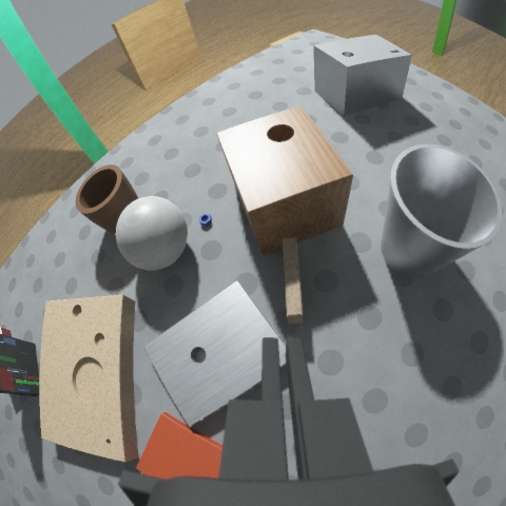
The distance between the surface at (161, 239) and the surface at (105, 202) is 7 cm.
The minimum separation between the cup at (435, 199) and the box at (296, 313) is 6 cm.
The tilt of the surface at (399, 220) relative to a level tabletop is 82°.
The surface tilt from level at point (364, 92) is 90°.
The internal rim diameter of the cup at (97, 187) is 4 cm.
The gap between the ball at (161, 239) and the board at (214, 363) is 4 cm.
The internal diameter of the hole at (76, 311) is 1 cm.
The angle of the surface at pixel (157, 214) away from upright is 53°.
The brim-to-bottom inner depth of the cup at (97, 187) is 5 cm.
